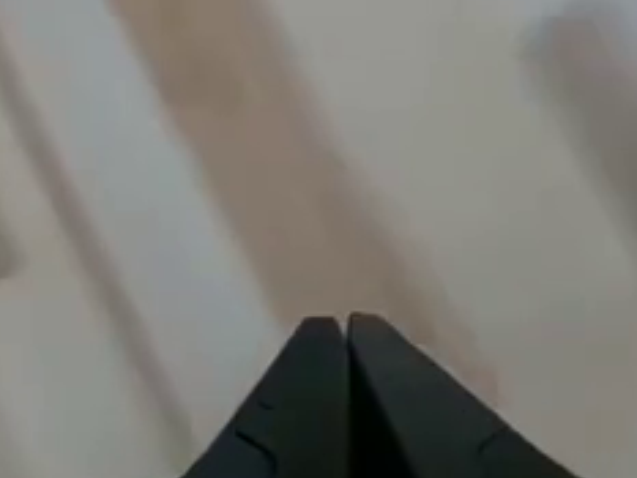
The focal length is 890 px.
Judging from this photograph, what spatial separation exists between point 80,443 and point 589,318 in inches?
5.61

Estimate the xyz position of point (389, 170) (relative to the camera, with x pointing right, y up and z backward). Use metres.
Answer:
(0.018, 0.018, -0.236)

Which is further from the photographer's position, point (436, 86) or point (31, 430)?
point (31, 430)

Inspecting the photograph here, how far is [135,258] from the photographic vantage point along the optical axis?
24.8cm

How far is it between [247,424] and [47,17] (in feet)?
0.68

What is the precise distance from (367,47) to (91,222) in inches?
3.59

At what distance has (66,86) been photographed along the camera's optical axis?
25.0 centimetres

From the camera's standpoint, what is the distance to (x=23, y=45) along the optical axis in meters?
0.25

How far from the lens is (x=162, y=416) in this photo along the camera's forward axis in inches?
9.73

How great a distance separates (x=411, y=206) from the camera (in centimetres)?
23.5

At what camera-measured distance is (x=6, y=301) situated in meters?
0.25

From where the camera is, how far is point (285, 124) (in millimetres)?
240

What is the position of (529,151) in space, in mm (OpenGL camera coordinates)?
(53, 22, -230)

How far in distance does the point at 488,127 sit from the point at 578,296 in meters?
0.05

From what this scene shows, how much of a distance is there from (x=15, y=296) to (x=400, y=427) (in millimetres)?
202

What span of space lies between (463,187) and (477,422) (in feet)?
0.52

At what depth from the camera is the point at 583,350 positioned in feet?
0.75

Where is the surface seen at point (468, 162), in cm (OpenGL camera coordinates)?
(3.8, 2.0, -23.2)

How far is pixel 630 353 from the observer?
0.23m

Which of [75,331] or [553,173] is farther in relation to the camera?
[75,331]
